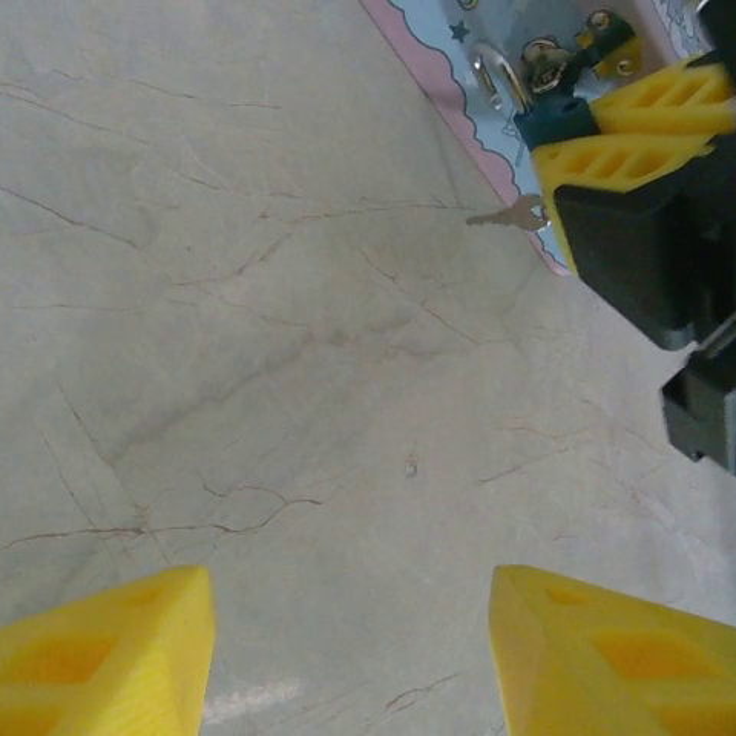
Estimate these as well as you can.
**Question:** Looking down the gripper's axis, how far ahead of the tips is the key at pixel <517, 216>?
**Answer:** Approximately 0.178 m.

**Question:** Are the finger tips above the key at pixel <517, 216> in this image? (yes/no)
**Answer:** No.

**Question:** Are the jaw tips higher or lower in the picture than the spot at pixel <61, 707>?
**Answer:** Higher.

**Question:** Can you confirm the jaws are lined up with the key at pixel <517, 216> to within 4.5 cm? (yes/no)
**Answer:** No.

